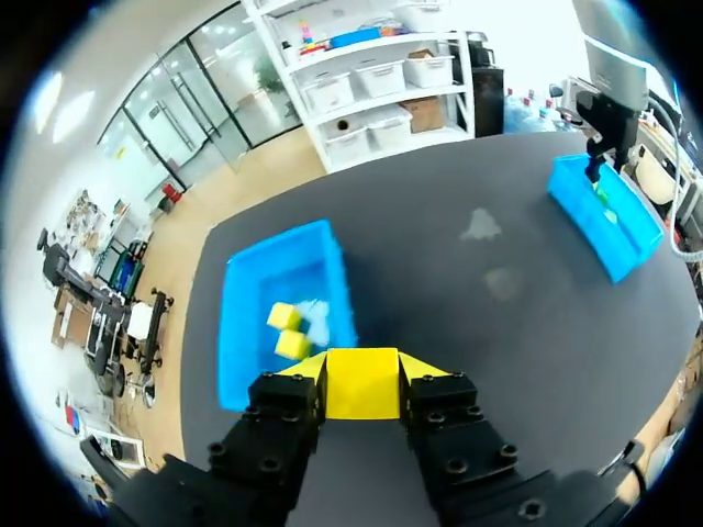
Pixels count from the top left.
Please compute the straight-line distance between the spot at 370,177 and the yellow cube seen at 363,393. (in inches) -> 17
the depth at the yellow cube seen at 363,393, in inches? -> 4
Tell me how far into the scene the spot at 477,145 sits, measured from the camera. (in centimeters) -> 43
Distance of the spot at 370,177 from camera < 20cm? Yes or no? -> No
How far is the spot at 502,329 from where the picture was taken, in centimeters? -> 23
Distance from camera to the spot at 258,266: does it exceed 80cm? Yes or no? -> No
